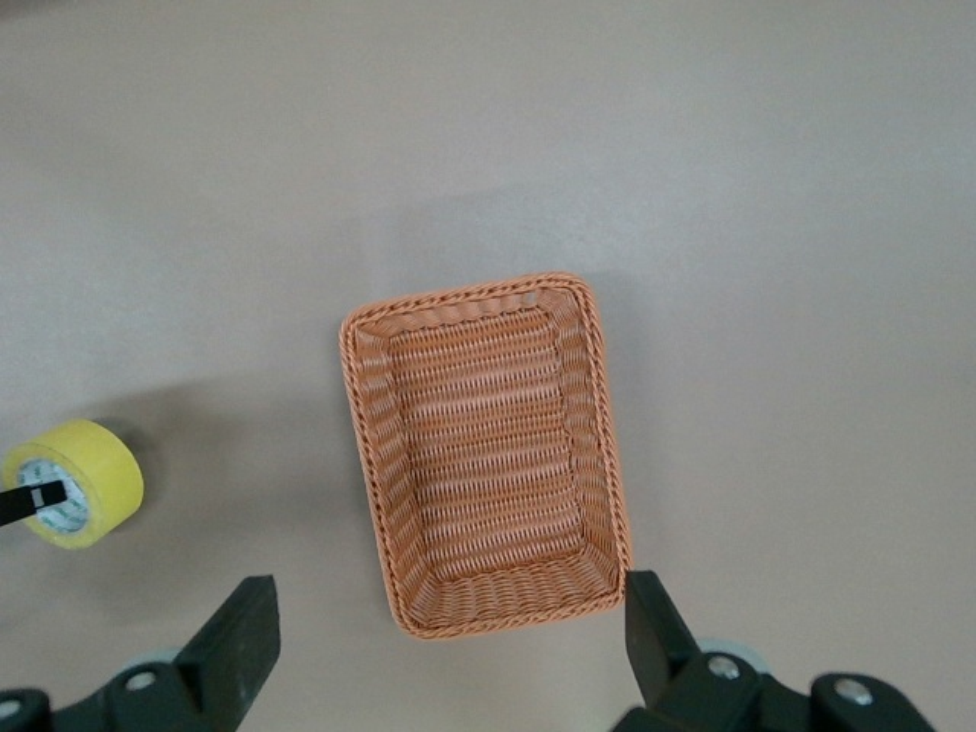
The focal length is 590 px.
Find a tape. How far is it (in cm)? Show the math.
Position in the image: (77, 481)
Edges: (43, 433), (107, 533)
Apparent size = √((107 - 43)² + (533 - 433)²) = 119 px
Actual size ≈ 11.1 cm
Depth = focal length × actual size / apparent size = 590 × 11.1 / 119 = 55.0 cm
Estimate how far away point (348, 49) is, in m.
0.58
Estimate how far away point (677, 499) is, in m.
0.64
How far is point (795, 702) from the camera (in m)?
0.10
